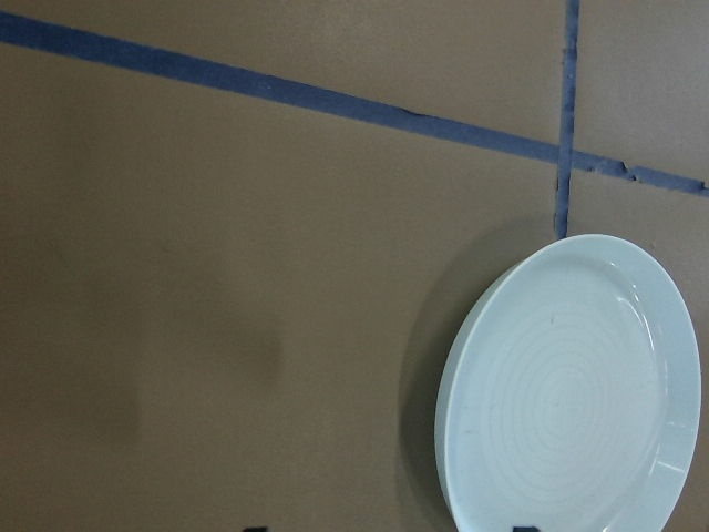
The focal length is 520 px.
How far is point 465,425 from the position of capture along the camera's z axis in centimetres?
24.9

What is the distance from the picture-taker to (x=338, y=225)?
22.0cm

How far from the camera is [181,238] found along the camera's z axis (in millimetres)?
191

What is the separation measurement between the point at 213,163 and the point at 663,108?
278 millimetres

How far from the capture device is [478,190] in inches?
9.95

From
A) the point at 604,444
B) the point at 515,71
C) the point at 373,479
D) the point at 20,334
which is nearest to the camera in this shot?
the point at 20,334

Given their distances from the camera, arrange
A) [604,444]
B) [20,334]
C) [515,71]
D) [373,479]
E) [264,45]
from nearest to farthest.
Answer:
[20,334] → [264,45] → [373,479] → [515,71] → [604,444]

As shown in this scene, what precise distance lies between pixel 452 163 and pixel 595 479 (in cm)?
19.8

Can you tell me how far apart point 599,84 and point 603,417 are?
0.619 feet

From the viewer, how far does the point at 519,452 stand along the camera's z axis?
26.6 cm

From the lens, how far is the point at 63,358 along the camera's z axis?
0.574ft

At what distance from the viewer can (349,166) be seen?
0.726ft

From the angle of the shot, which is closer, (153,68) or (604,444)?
(153,68)

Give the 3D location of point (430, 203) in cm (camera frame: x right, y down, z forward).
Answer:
(3.5, -3.1, 24.1)

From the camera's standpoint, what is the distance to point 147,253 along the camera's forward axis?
0.186 metres

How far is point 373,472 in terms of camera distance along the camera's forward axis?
230 mm

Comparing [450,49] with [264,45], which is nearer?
[264,45]

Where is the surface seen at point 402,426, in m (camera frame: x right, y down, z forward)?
(0.022, 0.072, 0.237)

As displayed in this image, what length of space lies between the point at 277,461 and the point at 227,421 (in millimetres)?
28

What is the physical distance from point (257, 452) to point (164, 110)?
136 mm

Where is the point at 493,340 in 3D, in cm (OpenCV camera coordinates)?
(6.8, 3.5, 25.5)

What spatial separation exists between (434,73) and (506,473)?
0.200 meters

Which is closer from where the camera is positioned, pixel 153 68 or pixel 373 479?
pixel 153 68
